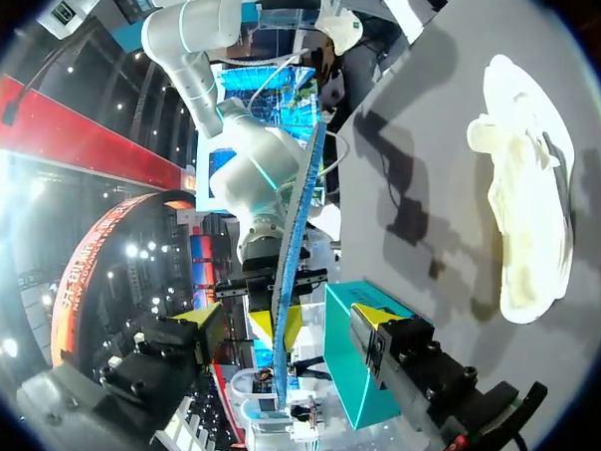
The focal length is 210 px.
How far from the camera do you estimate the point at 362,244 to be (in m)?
0.705

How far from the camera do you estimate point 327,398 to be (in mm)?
3919

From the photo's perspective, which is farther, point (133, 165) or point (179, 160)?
point (179, 160)

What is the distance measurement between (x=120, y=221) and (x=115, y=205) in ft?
1.861

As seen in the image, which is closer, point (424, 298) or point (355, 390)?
point (424, 298)

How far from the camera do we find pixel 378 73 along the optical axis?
1614 mm

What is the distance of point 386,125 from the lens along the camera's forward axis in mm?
492

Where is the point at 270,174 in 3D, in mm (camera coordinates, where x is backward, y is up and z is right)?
(-352, 87, -52)

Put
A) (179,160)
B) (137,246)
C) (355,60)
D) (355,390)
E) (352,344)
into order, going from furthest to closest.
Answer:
(179,160) → (137,246) → (355,60) → (352,344) → (355,390)

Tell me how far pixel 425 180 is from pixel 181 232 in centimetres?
749.3

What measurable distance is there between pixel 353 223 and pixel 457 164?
521 mm

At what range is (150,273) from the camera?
489.3cm

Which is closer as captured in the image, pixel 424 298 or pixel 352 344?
pixel 424 298

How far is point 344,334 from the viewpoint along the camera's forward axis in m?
0.678

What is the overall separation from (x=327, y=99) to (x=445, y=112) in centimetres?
329.6

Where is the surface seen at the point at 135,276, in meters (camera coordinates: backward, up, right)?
(-4.229, -1.335, -4.375)

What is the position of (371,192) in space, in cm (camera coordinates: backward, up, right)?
(-62.5, 10.2, 22.1)

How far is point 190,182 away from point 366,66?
6.591m

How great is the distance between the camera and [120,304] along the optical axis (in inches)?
138.93

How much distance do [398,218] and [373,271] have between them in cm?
21.2

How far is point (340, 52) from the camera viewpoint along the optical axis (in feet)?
4.689

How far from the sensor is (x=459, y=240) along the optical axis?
284mm

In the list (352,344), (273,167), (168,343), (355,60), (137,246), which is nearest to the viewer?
(168,343)
